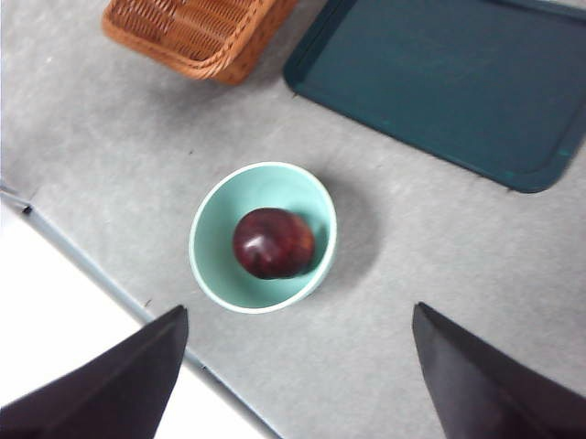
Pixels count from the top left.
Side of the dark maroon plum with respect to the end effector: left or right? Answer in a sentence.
To line up with the dark maroon plum, the gripper must shift left.
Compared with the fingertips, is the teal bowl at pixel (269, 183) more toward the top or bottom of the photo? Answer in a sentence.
The teal bowl at pixel (269, 183) is closer to the top edge than the fingertips.
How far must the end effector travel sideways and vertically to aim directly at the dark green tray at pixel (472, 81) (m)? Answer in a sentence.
The horizontal and vertical correction to target the dark green tray is 0.146 m right and 0.053 m up.
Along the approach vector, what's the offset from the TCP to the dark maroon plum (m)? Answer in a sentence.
The fingertips would come level with the dark maroon plum after a forward move of 0.173 m.
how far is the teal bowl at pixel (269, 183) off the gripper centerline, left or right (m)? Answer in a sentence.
Lining my fingers up with the teal bowl takes a sideways move of 0.026 m left.
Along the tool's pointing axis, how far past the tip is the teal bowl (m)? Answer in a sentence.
The remaining forward travel before the fingers are even with the teal bowl is 0.233 m.
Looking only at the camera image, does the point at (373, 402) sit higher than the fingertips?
No.
